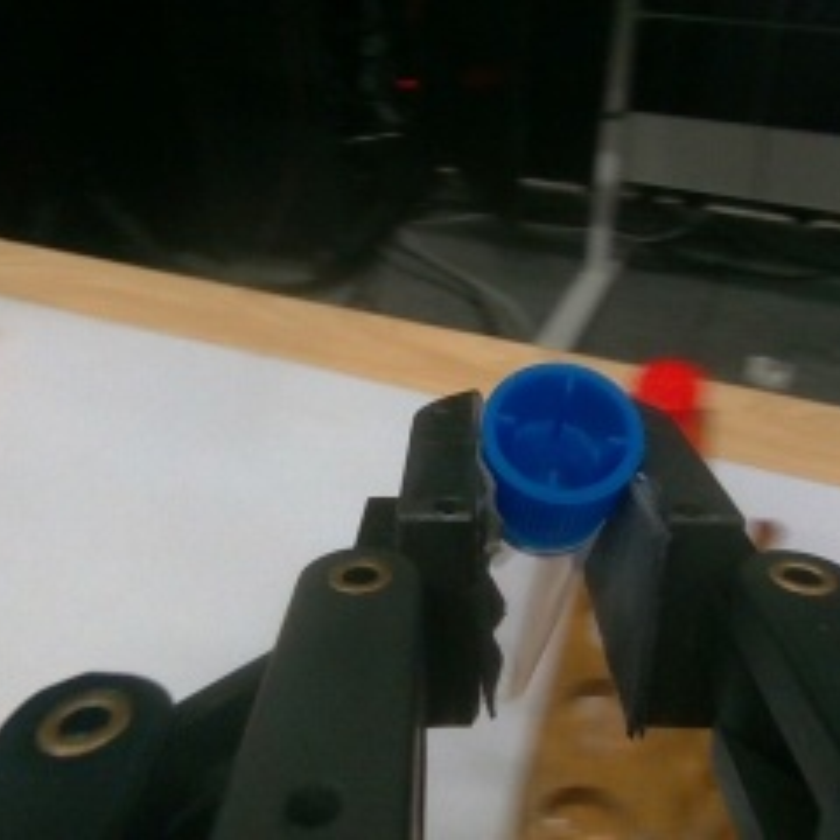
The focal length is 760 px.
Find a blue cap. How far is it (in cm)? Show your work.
Pixel: (561, 425)
Endpoints: (563, 365), (563, 551)
Apparent size = 551 - 365 = 186 px
Physical size ≈ 2.3 cm
Depth = focal length * physical size / apparent size = 760 * 2.3 / 186 = 9.4 cm
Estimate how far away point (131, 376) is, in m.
0.448
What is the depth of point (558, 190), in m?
2.175
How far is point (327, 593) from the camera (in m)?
0.069
